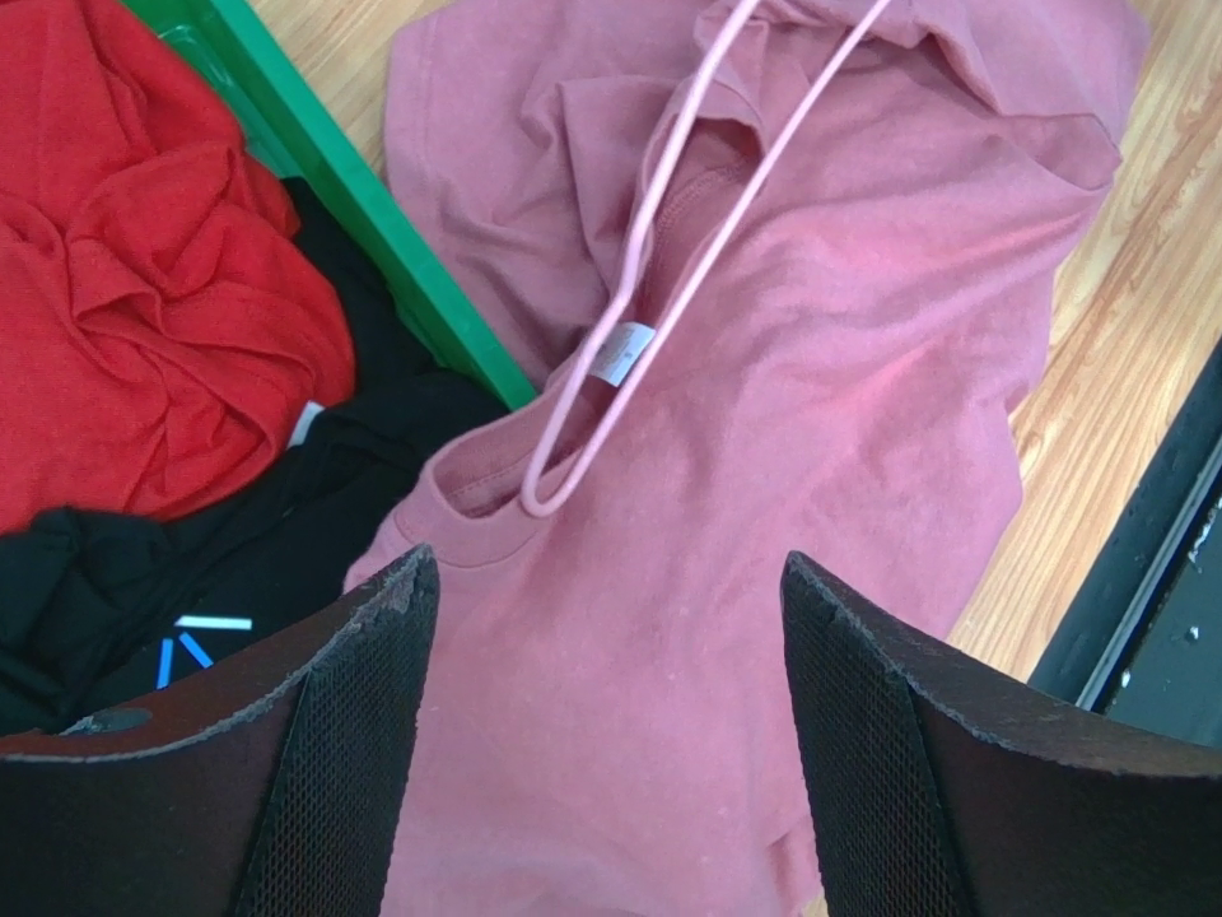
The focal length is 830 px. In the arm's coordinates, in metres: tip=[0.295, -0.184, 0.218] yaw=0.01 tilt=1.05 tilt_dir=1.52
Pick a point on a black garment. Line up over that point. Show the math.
Black garment: pixel (168, 583)
Where the gripper would land: (565, 589)
Gap right in the image: about -0.141 m
Gap up in the image: about 0.000 m
Image right, in the arm's axes = (cos(yaw), sin(yaw)) = (cos(0.01), sin(0.01)) = (1.000, 0.010)
Image up, in the arm's axes = (-sin(yaw), cos(yaw)) = (-0.010, 1.000)
Move = gap right * image right + gap up * image up = -0.141 * (1.000, 0.010) + 0.000 * (-0.010, 1.000) = (-0.141, -0.001) m
New position = tip + move = (0.295, -0.184) + (-0.141, -0.001) = (0.154, -0.185) m
Distance to move = sqrt((-0.141)^2 + (-0.001)^2) = 0.141 m
Lined up to begin with (within 0.02 m)? 0.141 >= 0.02, so no
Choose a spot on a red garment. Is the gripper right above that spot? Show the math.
Red garment: pixel (54, 268)
Where the gripper would land: (565, 589)
Gap right in the image: about -0.177 m
Gap up in the image: about 0.106 m
Image right, in the arm's axes = (cos(yaw), sin(yaw)) = (cos(0.01), sin(0.01)) = (1.000, 0.010)
Image up, in the arm's axes = (-sin(yaw), cos(yaw)) = (-0.010, 1.000)
Move = gap right * image right + gap up * image up = -0.177 * (1.000, 0.010) + 0.106 * (-0.010, 1.000) = (-0.178, 0.104) m
New position = tip + move = (0.295, -0.184) + (-0.178, 0.104) = (0.117, -0.080) m
Distance to move = sqrt((-0.178)^2 + 0.104^2) = 0.206 m
Lined up (within 0.02 m)? 0.206 >= 0.02, so no
